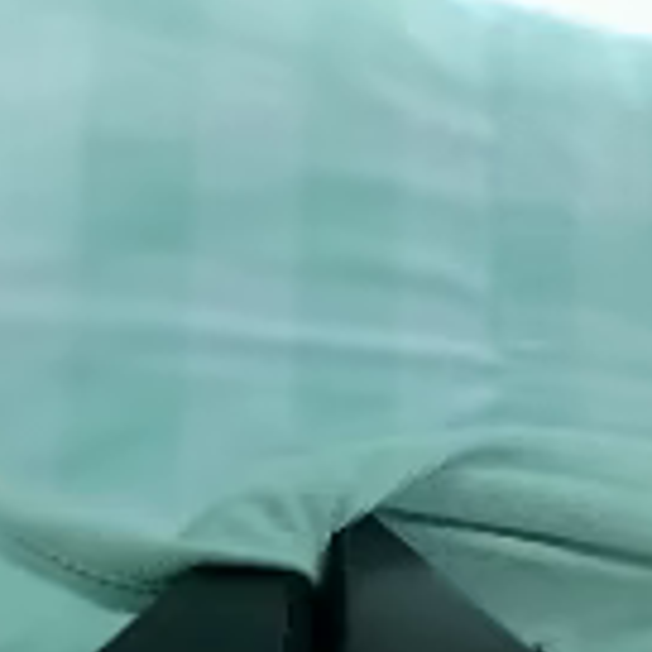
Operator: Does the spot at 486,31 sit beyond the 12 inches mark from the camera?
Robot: yes
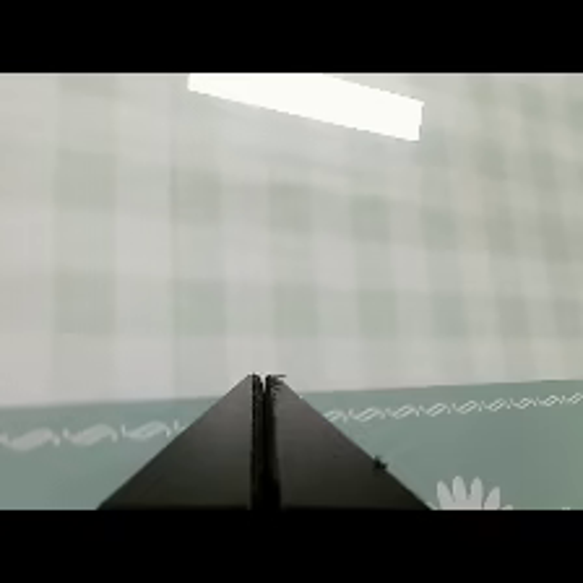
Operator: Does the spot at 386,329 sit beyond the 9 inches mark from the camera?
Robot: yes
